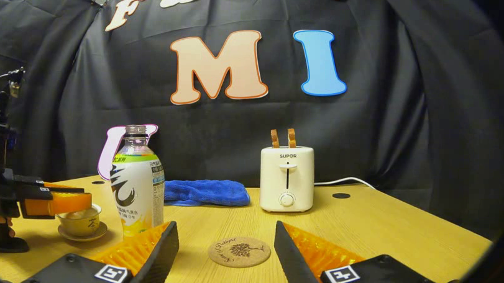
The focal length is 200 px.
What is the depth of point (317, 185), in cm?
65.1
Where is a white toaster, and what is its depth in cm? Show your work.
Location: (286, 179)
Edges: (260, 179), (314, 179)
Size in the image = 314 − 260 = 54 px
True size ≈ 12.2 cm
Depth = focal length × true size / size in the image = 200 × 12.2 / 54 = 45.2 cm
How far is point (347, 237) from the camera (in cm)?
26.0
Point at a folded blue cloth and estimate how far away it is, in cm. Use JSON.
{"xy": [205, 192], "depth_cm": 53.6}
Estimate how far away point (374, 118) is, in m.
0.56
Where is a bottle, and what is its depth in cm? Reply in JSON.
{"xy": [137, 189], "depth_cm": 18.1}
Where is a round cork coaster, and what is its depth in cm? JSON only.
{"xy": [239, 252], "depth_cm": 25.7}
